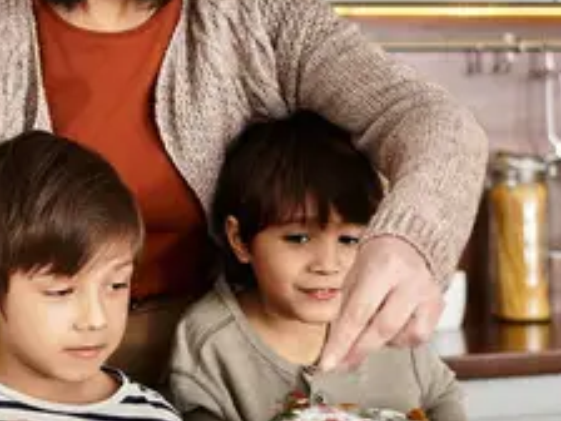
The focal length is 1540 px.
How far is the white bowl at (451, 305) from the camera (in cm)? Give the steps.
Edge pixels: (463, 270), (448, 332)
Actual span ~ 10.4 cm
Span in the image = sqrt((463 - 448)**2 + (332 - 270)**2) = 64 px
Distance from the camera = focal length * actual span / span in the image = 1540 * 10.4 / 64 = 250.2 cm
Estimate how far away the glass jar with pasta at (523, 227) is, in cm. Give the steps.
Edge pixels: (516, 153), (520, 324)
Actual span ~ 28.8 cm
Span in the image = sqrt((520 - 516)**2 + (324 - 153)**2) = 171 px
Distance from the camera = focal length * actual span / span in the image = 1540 * 28.8 / 171 = 259.4 cm
